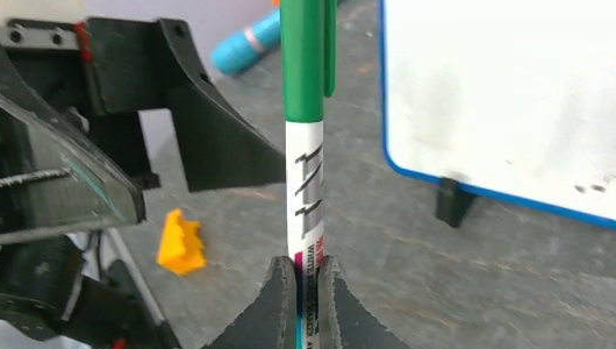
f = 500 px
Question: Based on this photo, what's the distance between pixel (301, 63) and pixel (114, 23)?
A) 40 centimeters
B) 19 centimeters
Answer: B)

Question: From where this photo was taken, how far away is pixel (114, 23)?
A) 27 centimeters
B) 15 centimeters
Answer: A)

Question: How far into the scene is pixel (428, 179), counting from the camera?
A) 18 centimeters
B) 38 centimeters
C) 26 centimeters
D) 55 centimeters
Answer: B)

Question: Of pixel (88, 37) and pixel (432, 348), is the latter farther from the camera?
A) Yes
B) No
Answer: A)

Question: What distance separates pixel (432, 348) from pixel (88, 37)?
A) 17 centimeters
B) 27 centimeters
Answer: B)

